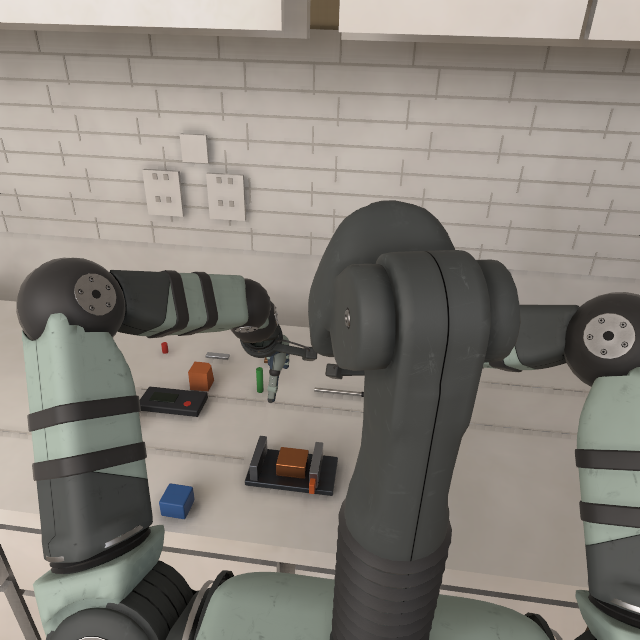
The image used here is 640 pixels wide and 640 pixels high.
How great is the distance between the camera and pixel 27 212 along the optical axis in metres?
1.951

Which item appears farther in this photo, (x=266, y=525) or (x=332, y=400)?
(x=332, y=400)

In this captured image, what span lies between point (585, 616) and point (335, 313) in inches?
14.79

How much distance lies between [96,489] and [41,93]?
5.768ft

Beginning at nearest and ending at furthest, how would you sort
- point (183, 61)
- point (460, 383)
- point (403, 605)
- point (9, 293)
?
1. point (460, 383)
2. point (403, 605)
3. point (183, 61)
4. point (9, 293)

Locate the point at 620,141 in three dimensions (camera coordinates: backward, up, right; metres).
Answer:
(-1.565, 0.546, 0.919)

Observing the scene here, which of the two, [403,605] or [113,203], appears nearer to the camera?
[403,605]

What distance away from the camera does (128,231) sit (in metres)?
1.934

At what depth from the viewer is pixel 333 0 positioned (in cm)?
150.0

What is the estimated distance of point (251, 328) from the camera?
0.643m

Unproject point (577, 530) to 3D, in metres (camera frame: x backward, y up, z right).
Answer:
(-0.879, -0.362, 0.442)

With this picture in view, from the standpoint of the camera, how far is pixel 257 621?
0.386 m

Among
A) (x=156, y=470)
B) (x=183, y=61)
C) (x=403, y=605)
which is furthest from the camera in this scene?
(x=183, y=61)

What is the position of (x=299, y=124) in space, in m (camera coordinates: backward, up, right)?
(-1.665, 0.636, -0.067)

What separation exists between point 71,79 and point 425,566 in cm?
190.5

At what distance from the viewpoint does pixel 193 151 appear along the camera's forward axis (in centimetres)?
172.7

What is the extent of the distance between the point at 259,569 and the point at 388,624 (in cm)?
65.1

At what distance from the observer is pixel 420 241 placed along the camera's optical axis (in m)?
0.267

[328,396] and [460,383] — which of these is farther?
[328,396]

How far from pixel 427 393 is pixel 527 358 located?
29.9cm

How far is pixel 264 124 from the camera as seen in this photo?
167.9cm

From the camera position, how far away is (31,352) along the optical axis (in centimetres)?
45.2

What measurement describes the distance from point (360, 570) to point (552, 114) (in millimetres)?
1630
